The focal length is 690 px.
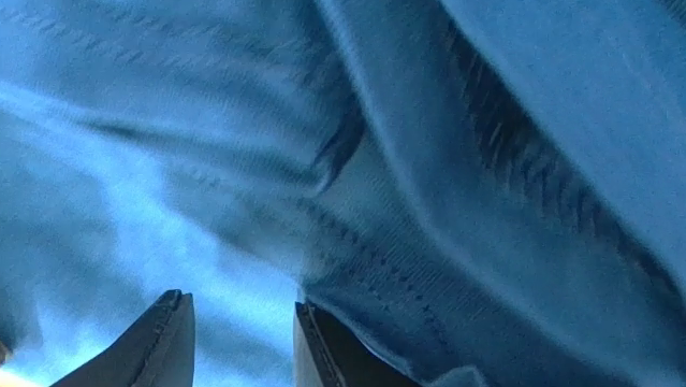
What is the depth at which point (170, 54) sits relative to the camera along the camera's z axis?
0.357ft

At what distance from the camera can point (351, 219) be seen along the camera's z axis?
0.423 ft

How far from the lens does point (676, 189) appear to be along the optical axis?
3.75 inches

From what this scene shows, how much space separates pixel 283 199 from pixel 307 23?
0.118 ft

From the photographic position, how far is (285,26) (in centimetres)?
10.9

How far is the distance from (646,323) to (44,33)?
0.102 metres

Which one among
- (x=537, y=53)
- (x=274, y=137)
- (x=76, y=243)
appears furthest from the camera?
(x=76, y=243)

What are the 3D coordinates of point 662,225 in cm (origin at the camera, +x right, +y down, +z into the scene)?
(4.1, 0.4, 9.6)

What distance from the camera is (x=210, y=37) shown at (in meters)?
0.109

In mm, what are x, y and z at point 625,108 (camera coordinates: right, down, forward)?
(35, -11, 93)

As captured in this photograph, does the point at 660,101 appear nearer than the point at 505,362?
Yes

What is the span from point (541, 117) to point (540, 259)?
25 mm

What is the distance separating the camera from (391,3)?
98 millimetres

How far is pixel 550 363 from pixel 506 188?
0.031 m

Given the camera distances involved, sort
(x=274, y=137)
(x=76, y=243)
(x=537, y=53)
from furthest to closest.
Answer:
(x=76, y=243), (x=274, y=137), (x=537, y=53)

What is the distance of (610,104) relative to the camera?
0.093 m

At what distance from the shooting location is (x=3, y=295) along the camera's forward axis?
15.8 cm

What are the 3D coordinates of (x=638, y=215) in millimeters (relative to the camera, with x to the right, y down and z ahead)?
(38, 3, 96)

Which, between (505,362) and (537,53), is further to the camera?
(505,362)

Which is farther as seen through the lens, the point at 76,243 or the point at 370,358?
the point at 76,243

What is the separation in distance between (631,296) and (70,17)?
96 millimetres

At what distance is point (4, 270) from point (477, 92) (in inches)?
4.63

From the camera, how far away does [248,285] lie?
146mm
